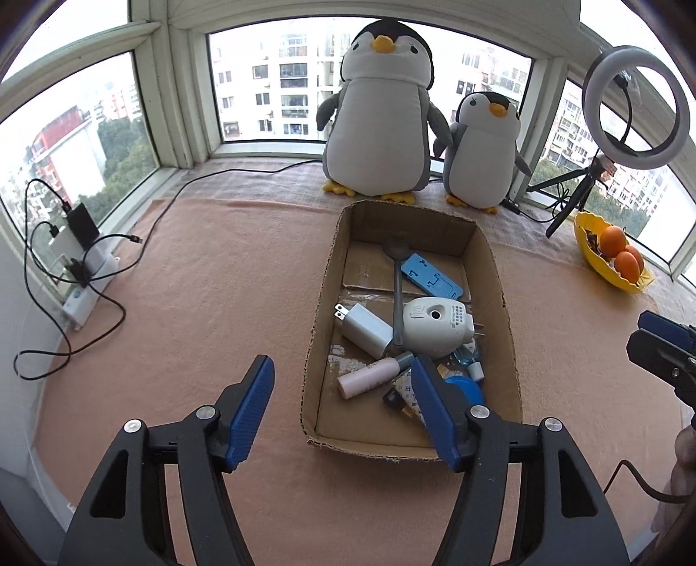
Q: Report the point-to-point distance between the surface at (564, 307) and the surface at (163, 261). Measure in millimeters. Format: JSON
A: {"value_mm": 593}
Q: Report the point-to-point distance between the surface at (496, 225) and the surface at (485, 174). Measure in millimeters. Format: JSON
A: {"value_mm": 92}
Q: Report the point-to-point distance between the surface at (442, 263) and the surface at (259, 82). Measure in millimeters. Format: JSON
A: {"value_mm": 498}
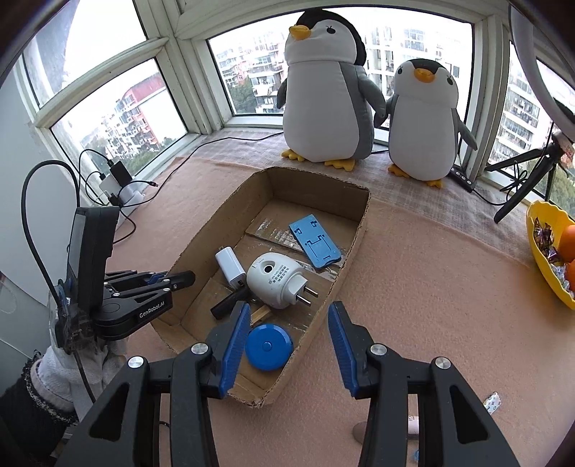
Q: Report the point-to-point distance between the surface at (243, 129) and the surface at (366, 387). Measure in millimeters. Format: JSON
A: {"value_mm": 659}
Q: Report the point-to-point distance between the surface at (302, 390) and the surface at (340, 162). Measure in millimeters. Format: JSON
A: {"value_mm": 361}
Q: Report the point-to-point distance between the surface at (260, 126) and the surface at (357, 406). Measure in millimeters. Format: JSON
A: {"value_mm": 632}
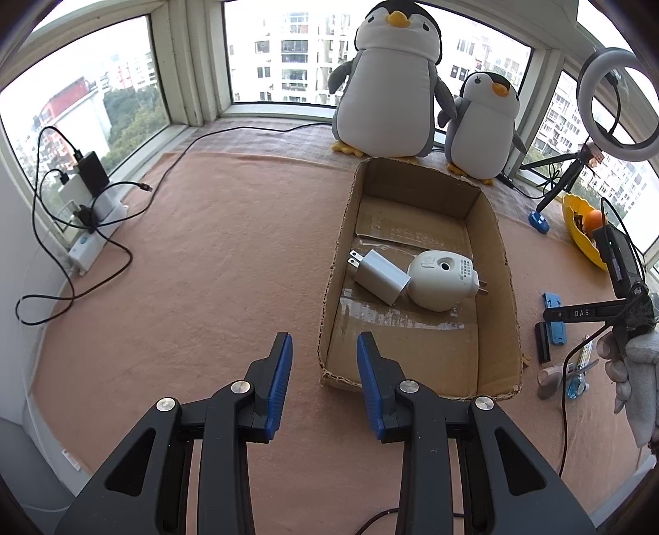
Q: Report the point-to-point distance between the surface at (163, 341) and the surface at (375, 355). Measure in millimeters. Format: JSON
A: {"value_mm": 219}
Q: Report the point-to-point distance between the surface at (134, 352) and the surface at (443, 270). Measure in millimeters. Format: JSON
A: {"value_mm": 325}
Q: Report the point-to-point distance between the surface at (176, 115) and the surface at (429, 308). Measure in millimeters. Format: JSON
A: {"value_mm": 629}
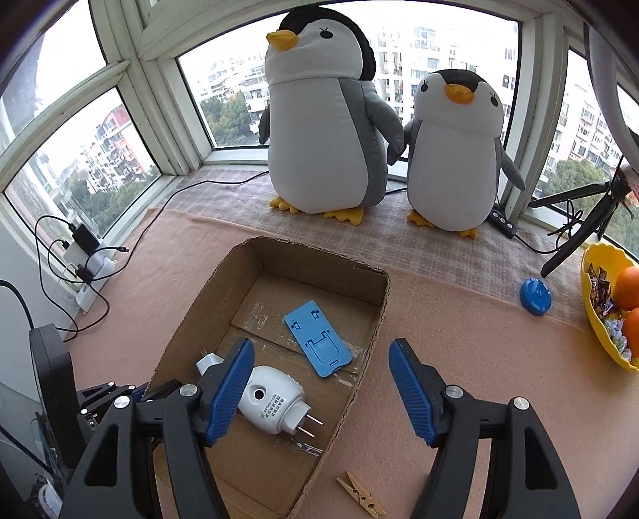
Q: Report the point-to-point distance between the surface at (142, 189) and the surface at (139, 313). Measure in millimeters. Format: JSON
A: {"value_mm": 374}
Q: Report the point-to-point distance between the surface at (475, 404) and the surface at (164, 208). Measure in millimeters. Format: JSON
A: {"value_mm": 601}
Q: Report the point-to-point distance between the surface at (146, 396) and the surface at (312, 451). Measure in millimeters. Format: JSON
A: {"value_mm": 162}
